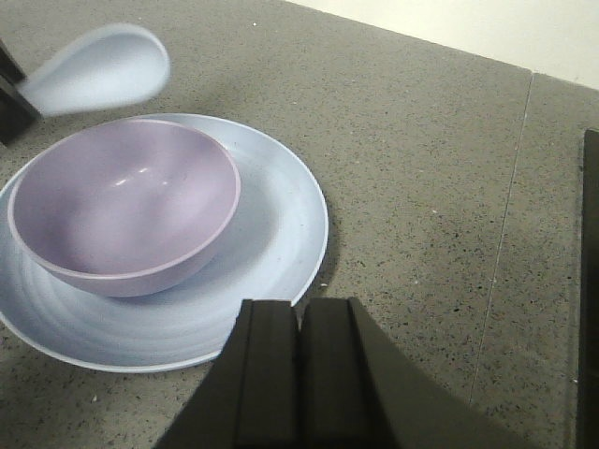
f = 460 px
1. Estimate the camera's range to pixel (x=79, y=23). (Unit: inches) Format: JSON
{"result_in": 21.1}
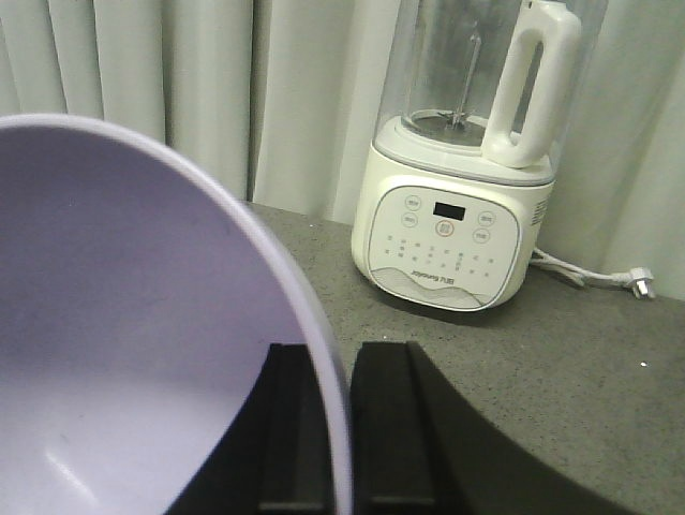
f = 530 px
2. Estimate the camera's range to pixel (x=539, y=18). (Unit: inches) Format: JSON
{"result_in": 18.7}
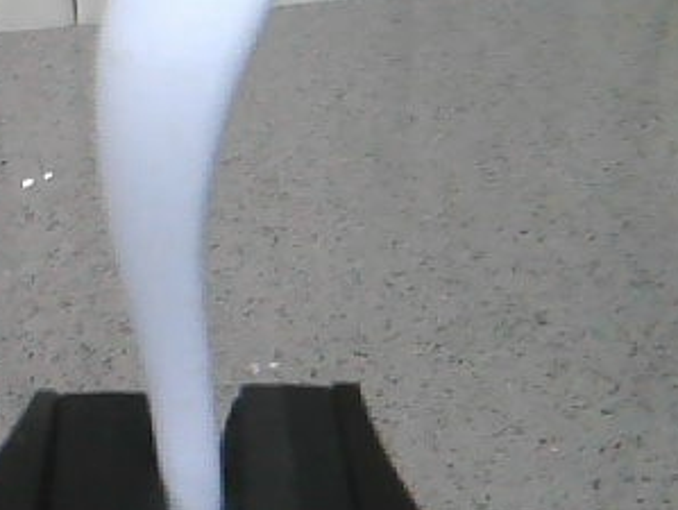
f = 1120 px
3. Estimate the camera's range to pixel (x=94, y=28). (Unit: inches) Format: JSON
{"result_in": 28.3}
